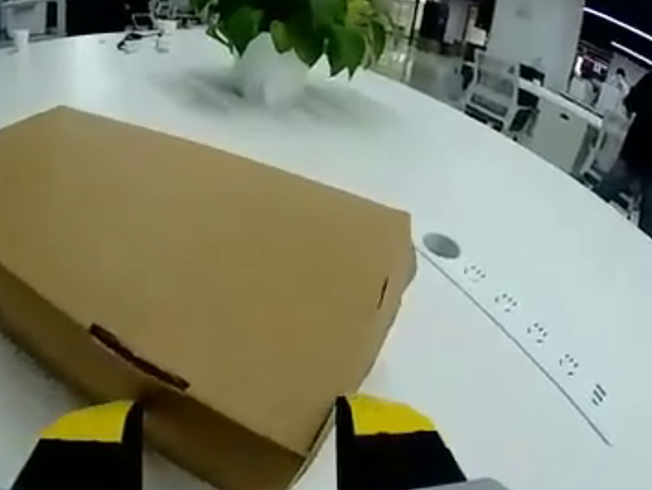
Prompt: Depth estimate for the white-potted plant at (286, 10), please.
Response: 52.0 centimeters

Prompt: How far into the scene is the point at (151, 111), counting from the camera?
Response: 53.3 centimeters

Prompt: Which has more distance from the camera: the point at (168, 205) or the point at (444, 220)?
Response: the point at (444, 220)

